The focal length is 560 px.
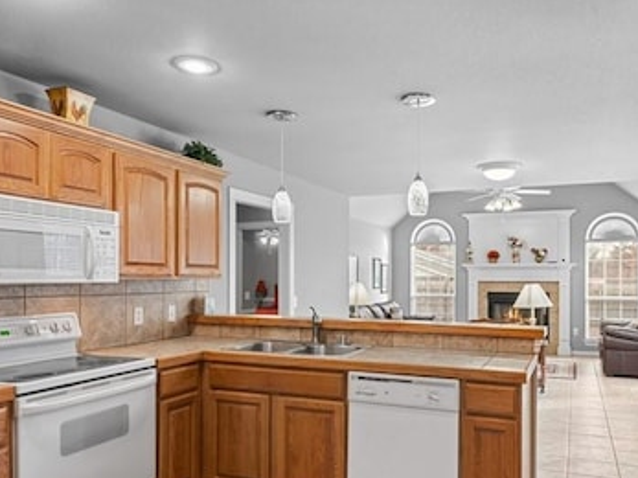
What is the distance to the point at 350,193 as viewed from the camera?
6.87 meters

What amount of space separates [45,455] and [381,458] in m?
1.52

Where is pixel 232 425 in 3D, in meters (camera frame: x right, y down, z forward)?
(-0.49, 1.07, 3.16)

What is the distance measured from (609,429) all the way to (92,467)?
13.7 feet

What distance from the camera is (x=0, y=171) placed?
2.68 meters

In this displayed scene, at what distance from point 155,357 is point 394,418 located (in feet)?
4.32

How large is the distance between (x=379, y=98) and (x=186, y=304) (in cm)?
205

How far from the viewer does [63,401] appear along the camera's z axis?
242 centimetres

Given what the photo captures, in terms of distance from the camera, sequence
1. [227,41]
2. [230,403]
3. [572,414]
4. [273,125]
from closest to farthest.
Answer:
[227,41] → [230,403] → [273,125] → [572,414]

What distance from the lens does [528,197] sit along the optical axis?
999cm

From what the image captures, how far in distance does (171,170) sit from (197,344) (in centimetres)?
112

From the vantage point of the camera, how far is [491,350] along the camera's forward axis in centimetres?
309

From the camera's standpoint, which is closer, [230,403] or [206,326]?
[230,403]

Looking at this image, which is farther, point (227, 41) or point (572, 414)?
point (572, 414)

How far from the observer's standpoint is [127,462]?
8.96 feet

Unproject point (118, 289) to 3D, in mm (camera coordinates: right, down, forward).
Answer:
(-1244, 331, 3617)

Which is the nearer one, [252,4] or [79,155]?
[252,4]

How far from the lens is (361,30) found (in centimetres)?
248

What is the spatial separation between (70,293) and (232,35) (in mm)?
1727

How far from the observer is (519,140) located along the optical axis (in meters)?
4.22

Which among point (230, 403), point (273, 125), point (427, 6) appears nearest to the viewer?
point (427, 6)

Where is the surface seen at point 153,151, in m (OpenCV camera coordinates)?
(-0.97, -0.50, 3.51)

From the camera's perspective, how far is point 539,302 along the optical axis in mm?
6925
